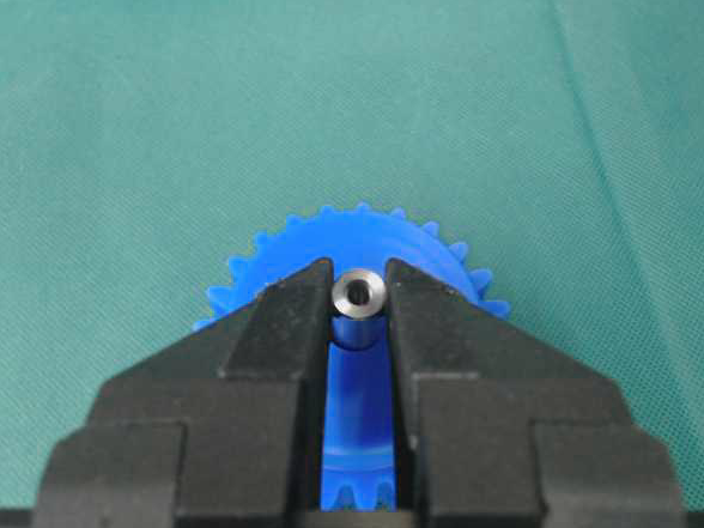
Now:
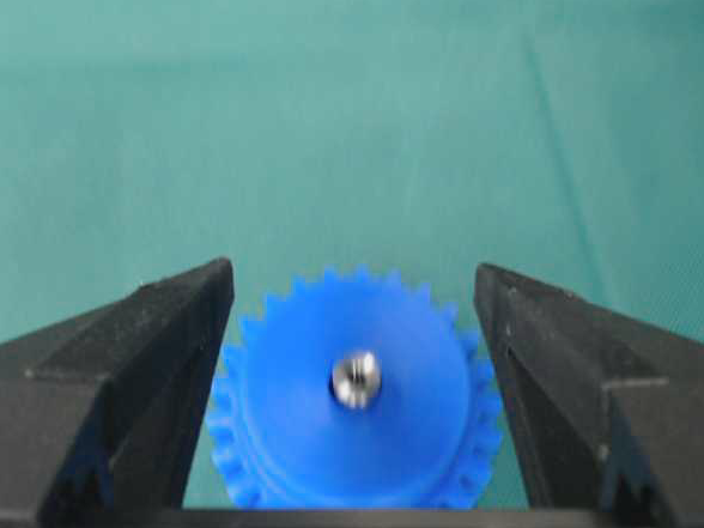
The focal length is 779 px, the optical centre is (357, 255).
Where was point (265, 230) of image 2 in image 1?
[258, 167]
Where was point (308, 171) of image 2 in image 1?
[304, 106]
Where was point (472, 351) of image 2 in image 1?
[480, 291]
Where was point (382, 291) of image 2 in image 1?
[384, 224]
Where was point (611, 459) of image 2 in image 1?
on the gripper
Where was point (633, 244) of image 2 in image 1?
[652, 185]
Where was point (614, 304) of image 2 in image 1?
[631, 248]
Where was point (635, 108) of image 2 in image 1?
[654, 42]
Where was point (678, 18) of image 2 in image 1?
out of view
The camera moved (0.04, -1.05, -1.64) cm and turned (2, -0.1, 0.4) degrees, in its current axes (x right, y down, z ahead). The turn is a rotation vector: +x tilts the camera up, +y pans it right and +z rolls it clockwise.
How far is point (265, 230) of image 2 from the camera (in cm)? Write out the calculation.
Same point in image 1: (258, 167)
Lens distortion: small
Corrected for the turn = (258, 167) rotated by (-2, 0.1, -0.4) degrees = (259, 195)
Shift in y = 195 - 230 = -35 px
Pixels from centre = 195 - 255 = -60 px
Depth = (focal length * move down - pixels from centre * move ahead) / shift = (779 * (-1.05) - (-60) * (-1.64)) / (-35) = (-817.95 - 98.4) / (-35) = -916.35 / (-35) = 26.2 cm
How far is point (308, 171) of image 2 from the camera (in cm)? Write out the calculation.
Same point in image 1: (304, 106)
Lens distortion: small
Corrected for the turn = (304, 106) rotated by (-2, 0.1, -0.4) degrees = (305, 134)
Shift in y = 134 - 171 = -37 px
Pixels from centre = 134 - 255 = -121 px
Depth = (focal length * move down - pixels from centre * move ahead) / shift = (779 * (-1.05) - (-121) * (-1.64)) / (-37) = (-817.95 - 198.44) / (-37) = -1016.39 / (-37) = 27.5 cm
